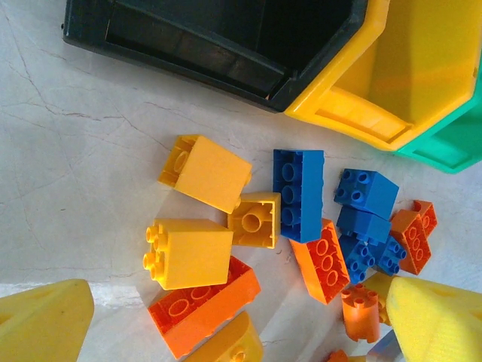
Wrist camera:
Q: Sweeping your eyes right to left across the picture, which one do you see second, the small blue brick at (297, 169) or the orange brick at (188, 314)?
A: The orange brick
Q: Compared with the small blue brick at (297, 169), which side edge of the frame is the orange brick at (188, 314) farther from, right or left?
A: Right
